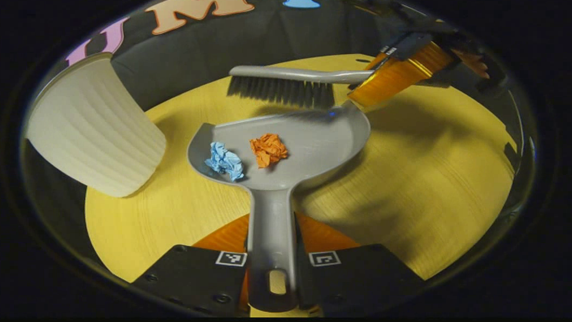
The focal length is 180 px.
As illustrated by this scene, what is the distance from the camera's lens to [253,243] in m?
0.09

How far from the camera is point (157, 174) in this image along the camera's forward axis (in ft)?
0.73

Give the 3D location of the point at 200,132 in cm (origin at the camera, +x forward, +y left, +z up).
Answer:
(21.7, 11.9, 4.5)

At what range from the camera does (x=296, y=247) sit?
9.0 centimetres

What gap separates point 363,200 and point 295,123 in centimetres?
14.7

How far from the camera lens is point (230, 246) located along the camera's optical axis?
0.283ft

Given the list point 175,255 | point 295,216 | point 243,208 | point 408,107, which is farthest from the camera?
point 408,107

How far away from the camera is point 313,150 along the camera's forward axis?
0.676 feet

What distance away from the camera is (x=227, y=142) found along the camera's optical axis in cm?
23.2

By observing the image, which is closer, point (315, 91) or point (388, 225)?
point (388, 225)

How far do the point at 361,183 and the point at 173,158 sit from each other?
0.28m

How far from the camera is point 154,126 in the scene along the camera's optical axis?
233 mm

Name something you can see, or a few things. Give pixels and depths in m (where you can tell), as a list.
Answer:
- ribbed white plastic garbage bin [94, 131]
- yellow wood-grain desktop [445, 174]
- crumpled orange paper scrap [268, 149]: 0.199 m
- grey plastic dustpan [310, 147]: 0.210 m
- crumpled blue paper scrap [224, 160]: 0.196 m

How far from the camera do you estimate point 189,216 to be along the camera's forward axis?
171 mm

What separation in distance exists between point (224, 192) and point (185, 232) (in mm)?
74

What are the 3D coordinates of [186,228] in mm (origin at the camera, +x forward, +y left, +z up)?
(160, 113, -90)

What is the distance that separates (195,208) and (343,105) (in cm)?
24.8

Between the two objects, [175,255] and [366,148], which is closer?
[175,255]
